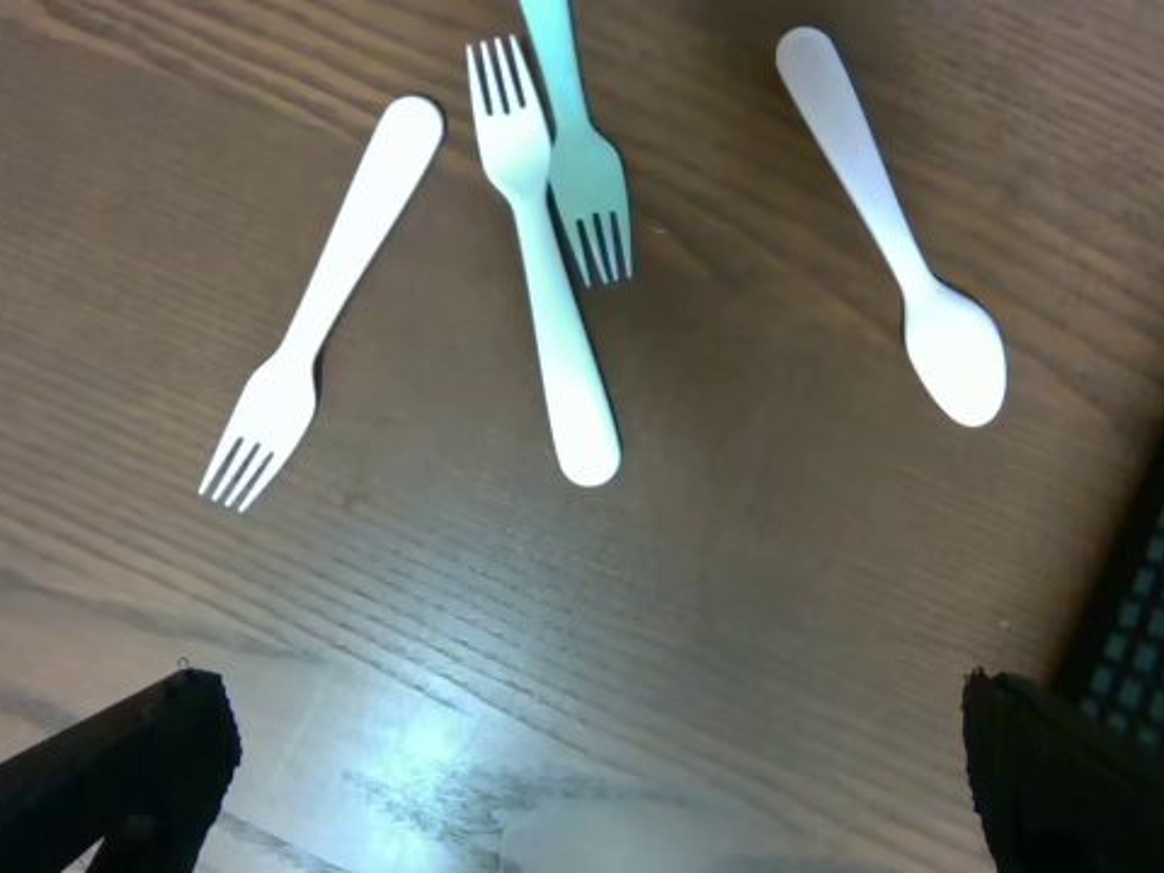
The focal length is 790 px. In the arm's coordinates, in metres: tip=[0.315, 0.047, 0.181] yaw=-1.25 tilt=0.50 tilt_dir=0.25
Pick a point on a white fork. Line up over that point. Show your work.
White fork: at (275, 411)
Going straight down, the gripper lands at: (565, 550)
Gap right in the picture: about -0.106 m
Gap up in the picture: about 0.049 m
Picture right, in the arm's axes = (cos(yaw), sin(yaw)) = (cos(-1.25), sin(-1.25)) = (0.315, -0.949)
Picture up, in the arm's axes = (-sin(yaw), cos(yaw)) = (0.949, 0.315)
Move = gap right * picture right + gap up * picture up = -0.106 * (0.315, -0.949) + 0.049 * (0.949, 0.315) = (0.013, 0.116) m
New position = tip + move = (0.315, 0.047) + (0.013, 0.116) = (0.328, 0.163) m
Length of the move = sqrt(0.013^2 + 0.116^2) = 0.117 m
Lined up already (within 0.02 m)? 0.117 >= 0.02, so no
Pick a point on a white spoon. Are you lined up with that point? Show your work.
White spoon: at (949, 326)
Going straight down, the gripper lands at: (565, 550)
Gap right in the picture: about 0.138 m
Gap up in the picture: about 0.083 m
Picture right, in the arm's axes = (cos(yaw), sin(yaw)) = (cos(-1.25), sin(-1.25)) = (0.315, -0.949)
Picture up, in the arm's axes = (-sin(yaw), cos(yaw)) = (0.949, 0.315)
Move = gap right * picture right + gap up * picture up = 0.138 * (0.315, -0.949) + 0.083 * (0.949, 0.315) = (0.122, -0.105) m
New position = tip + move = (0.315, 0.047) + (0.122, -0.105) = (0.437, -0.058) m
Length of the move = sqrt(0.122^2 + (-0.105)^2) = 0.161 m
Lined up (within 0.02 m)? 0.161 >= 0.02, so no
